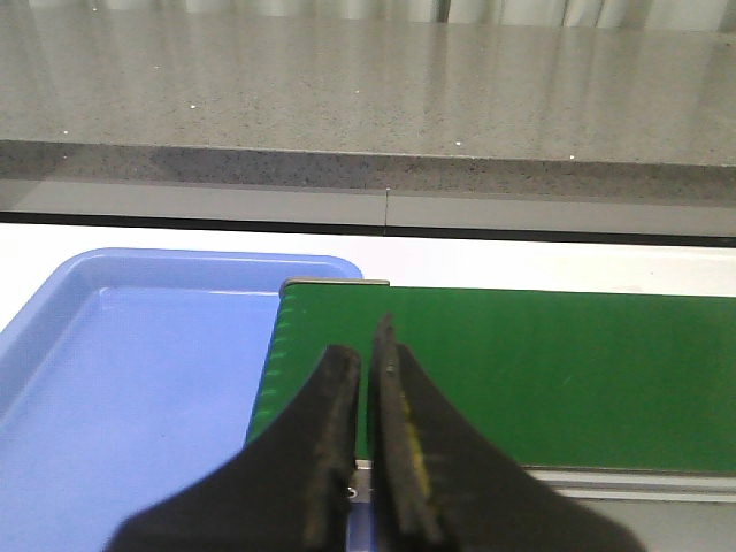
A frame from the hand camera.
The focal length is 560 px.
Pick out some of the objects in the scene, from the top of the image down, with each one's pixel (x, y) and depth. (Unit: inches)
1. blue plastic tray: [129, 376]; 16.8 in
2. green board: [551, 378]; 13.5 in

